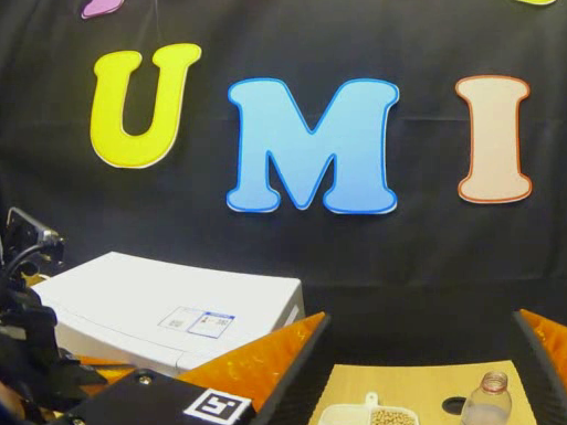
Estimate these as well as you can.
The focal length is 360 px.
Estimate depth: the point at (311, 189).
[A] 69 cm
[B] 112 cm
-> A
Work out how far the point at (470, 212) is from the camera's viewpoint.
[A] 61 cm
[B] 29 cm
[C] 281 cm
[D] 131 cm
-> A
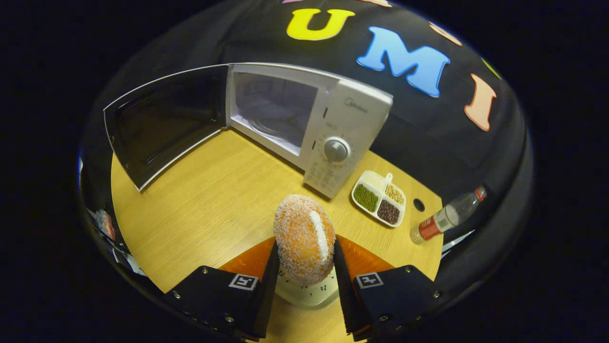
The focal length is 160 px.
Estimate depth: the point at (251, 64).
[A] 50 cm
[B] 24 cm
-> B
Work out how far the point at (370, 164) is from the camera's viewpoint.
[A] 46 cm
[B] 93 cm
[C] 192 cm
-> A
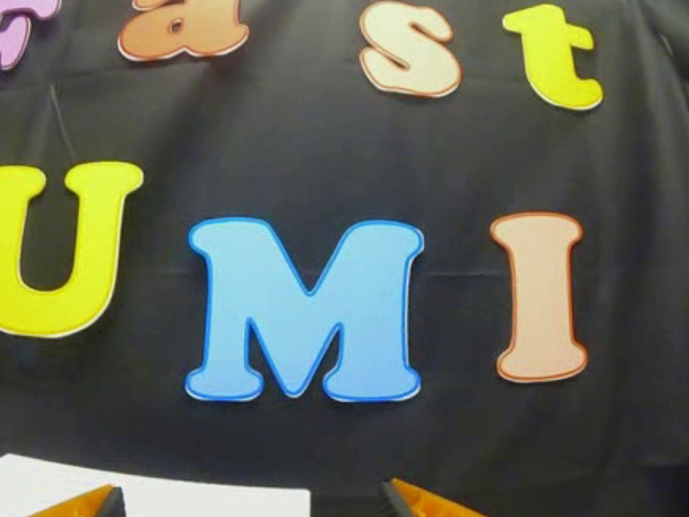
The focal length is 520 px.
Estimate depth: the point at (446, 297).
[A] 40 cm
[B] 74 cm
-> B
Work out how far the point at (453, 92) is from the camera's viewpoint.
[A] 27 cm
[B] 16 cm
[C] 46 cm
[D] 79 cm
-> D
